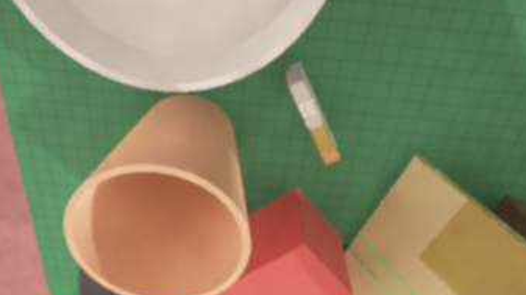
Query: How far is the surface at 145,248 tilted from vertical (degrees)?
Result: 8°.
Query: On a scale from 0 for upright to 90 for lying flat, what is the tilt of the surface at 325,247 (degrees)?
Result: 0°.
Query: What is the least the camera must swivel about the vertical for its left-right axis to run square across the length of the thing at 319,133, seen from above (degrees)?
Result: 25°.
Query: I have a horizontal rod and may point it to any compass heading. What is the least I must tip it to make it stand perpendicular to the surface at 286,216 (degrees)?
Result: 0°.
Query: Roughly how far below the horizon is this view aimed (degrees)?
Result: 59°.
